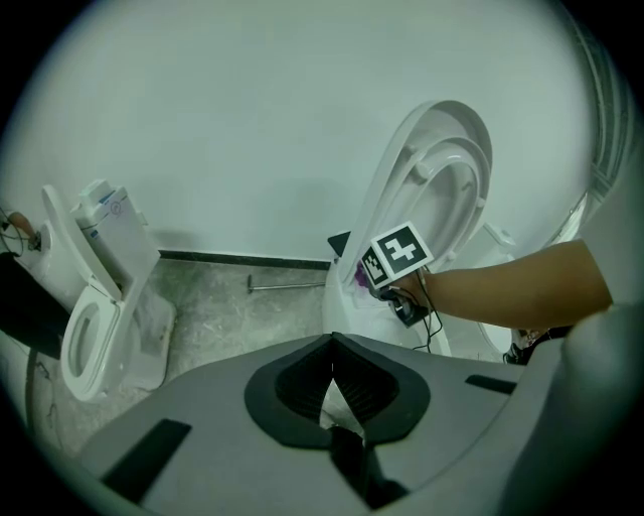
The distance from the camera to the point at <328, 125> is 45 cm.
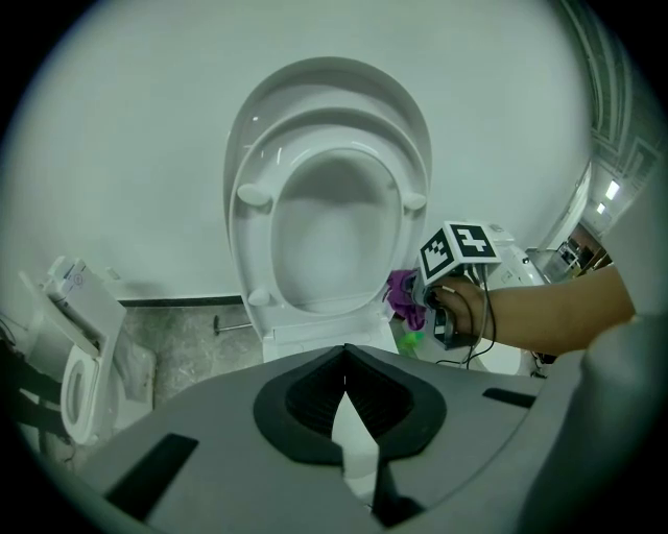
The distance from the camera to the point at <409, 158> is 20 cm.
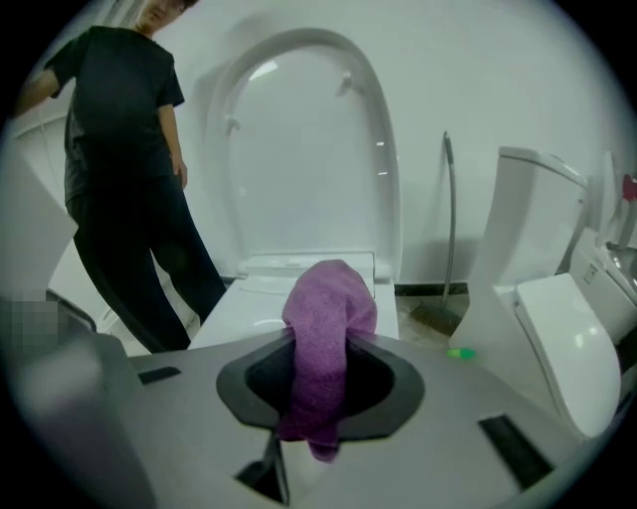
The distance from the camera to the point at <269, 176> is 29 cm.
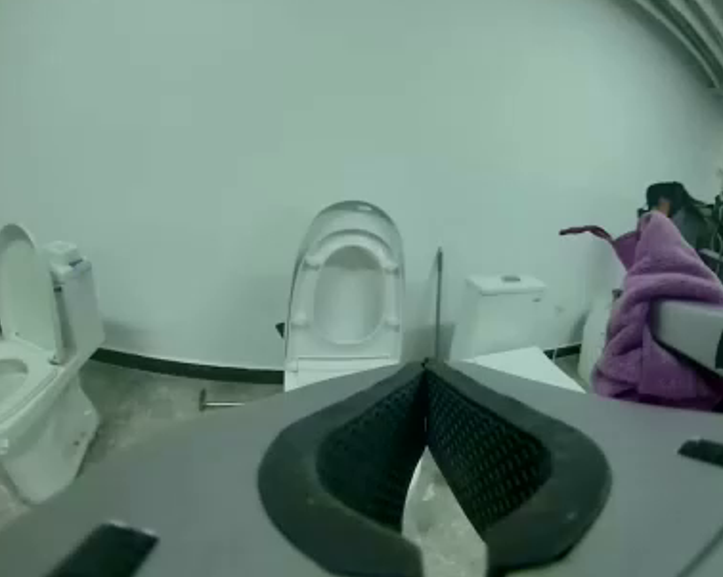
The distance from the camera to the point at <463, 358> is 125 cm.
